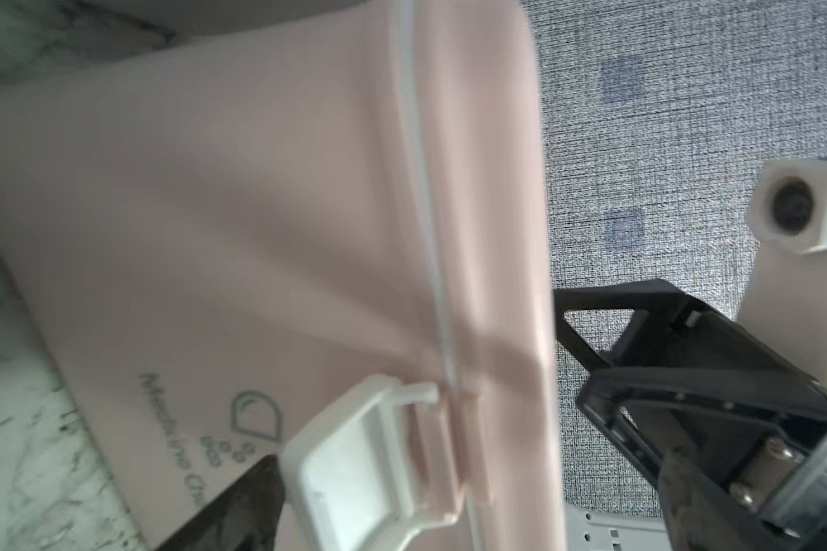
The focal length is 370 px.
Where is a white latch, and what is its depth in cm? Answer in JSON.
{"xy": [360, 497], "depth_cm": 8.5}
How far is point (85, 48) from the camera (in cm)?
13.0
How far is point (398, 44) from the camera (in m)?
0.07
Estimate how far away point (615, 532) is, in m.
0.35
